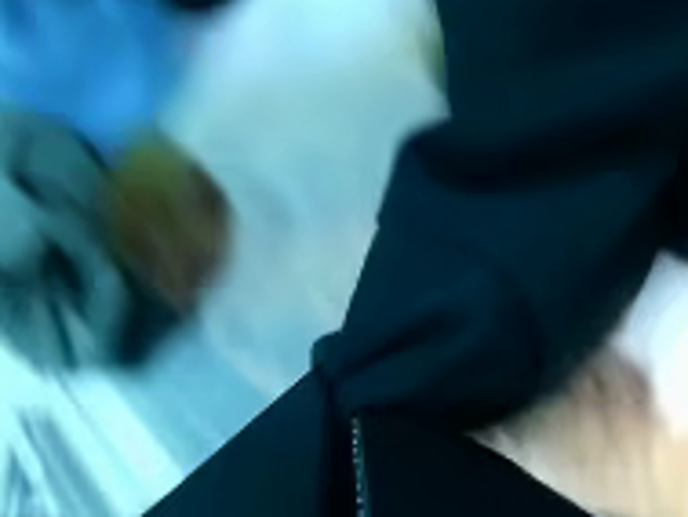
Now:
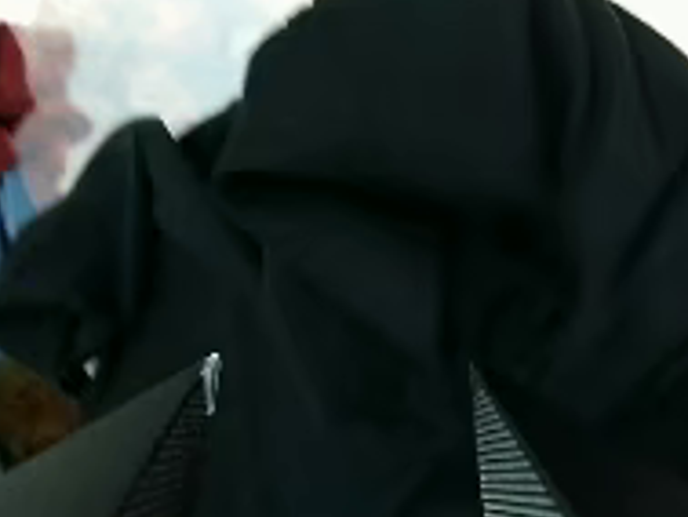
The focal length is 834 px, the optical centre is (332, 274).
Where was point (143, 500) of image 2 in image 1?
on the gripper
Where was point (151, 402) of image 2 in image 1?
on the gripper
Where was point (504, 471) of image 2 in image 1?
on the gripper
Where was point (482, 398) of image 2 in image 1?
on the gripper
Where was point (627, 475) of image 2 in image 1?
on the gripper
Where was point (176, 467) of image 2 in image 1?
on the gripper
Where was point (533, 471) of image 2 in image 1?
on the gripper
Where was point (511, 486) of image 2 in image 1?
on the gripper
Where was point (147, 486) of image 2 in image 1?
on the gripper
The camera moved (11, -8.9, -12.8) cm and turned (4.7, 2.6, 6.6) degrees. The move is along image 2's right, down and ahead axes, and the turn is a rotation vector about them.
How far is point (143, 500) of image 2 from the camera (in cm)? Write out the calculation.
Match in image 1: it moves with the camera, so can't triangulate
Depth ≈ 14.8 cm
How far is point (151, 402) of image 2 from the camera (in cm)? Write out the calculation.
Match in image 1: it moves with the camera, so can't triangulate
Depth ≈ 16.8 cm
